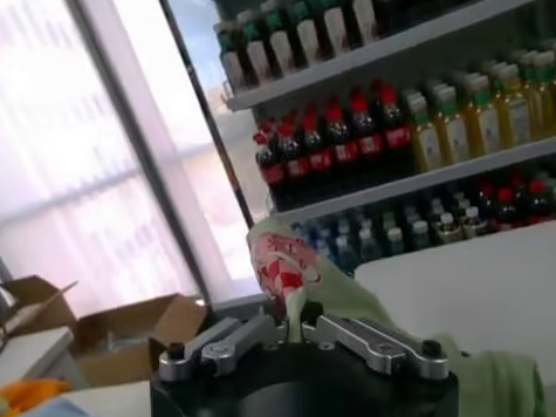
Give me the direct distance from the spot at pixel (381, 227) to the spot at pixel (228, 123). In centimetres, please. 75.3 cm.
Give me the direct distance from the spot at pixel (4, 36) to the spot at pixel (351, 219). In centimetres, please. 175.8 cm.
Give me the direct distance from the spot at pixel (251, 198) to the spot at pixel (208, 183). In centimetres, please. 27.7 cm.
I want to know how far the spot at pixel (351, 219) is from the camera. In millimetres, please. 1276 mm.
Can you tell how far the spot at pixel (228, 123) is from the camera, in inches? 62.2 in.
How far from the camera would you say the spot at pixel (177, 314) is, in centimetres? 190.3 cm.
